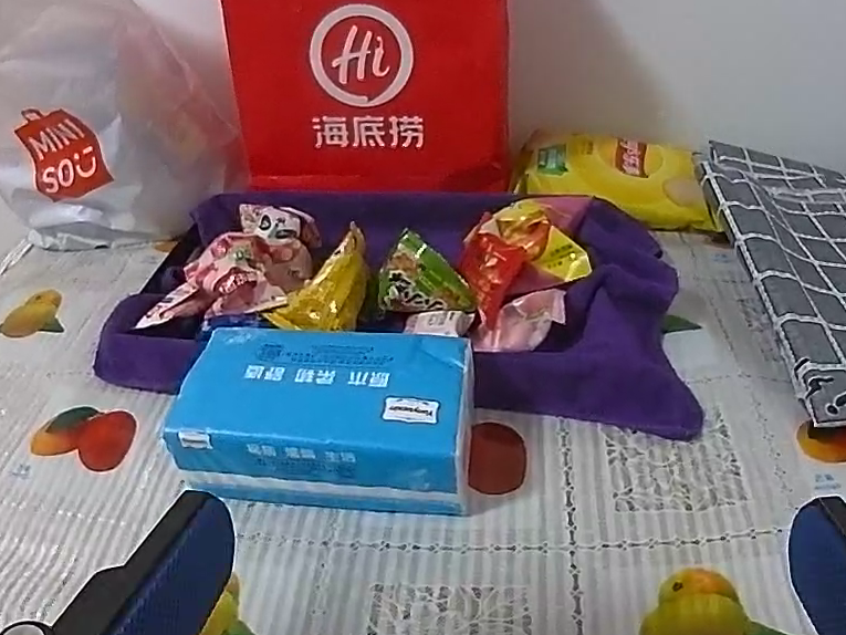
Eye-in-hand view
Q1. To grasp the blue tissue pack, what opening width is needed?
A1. Close to 9.2 centimeters.

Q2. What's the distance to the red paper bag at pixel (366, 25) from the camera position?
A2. Estimated at 47.9 centimeters.

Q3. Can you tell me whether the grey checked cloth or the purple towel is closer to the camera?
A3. The purple towel is in front.

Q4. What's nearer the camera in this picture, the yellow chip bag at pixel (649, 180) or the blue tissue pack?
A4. The blue tissue pack is the nearer one.

